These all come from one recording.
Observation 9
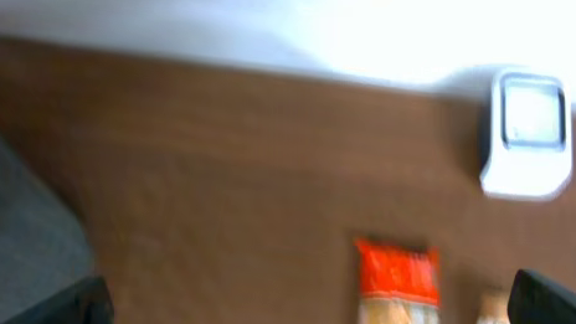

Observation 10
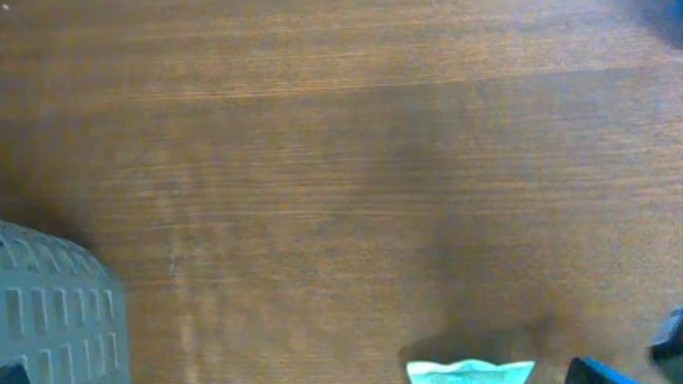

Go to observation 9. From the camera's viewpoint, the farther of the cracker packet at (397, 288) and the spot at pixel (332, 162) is the spot at pixel (332, 162).
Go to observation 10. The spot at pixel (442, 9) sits 44.0 centimetres from the camera.
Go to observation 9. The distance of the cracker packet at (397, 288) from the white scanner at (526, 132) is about 23.1 centimetres.
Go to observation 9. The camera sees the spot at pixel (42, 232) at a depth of 37.2 centimetres.
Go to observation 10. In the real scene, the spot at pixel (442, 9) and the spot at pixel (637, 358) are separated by 29.8 centimetres, point to point.
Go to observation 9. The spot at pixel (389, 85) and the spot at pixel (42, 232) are 44.6 centimetres apart.
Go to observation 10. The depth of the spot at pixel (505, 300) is 40.1 centimetres.
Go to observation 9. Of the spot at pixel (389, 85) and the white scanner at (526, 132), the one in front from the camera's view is the white scanner at (526, 132).
